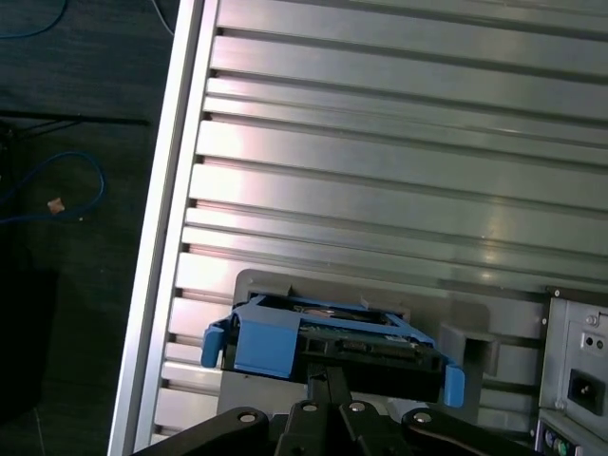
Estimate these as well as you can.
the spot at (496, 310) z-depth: 32.1 cm
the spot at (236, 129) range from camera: 33.4 cm
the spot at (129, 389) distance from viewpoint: 32.3 cm
